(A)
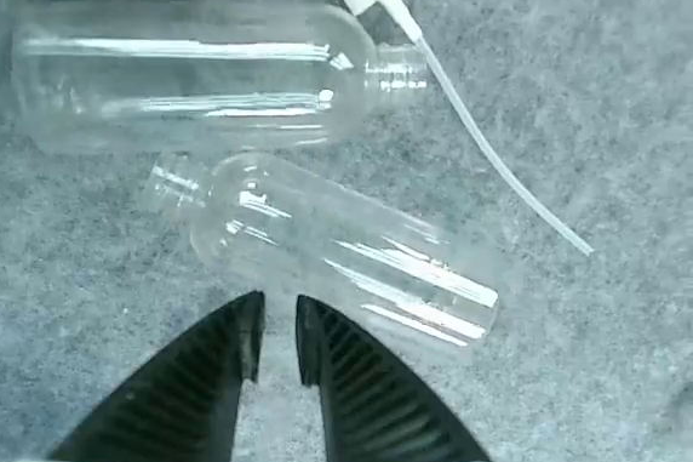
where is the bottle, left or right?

left

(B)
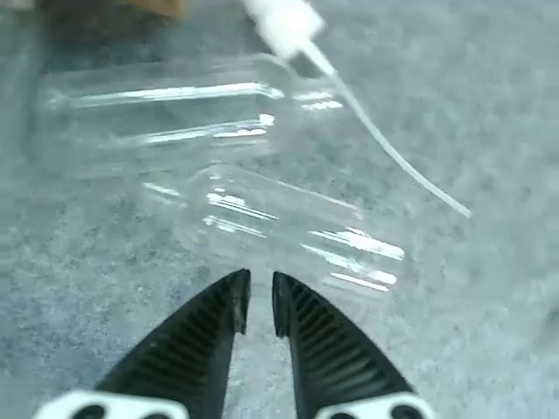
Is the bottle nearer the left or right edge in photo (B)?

left

